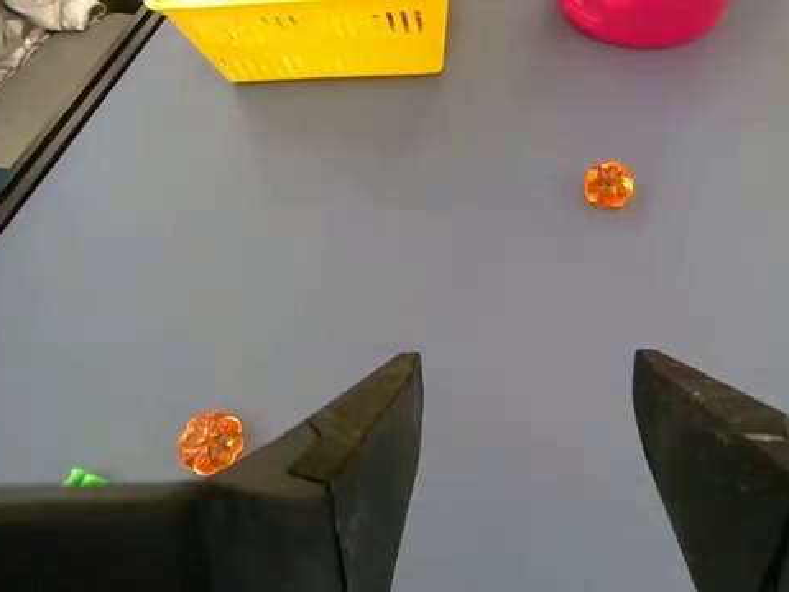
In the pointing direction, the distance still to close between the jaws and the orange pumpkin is 0.156 m.
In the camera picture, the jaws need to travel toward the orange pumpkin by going up.
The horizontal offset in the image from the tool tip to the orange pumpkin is 0.051 m to the right.
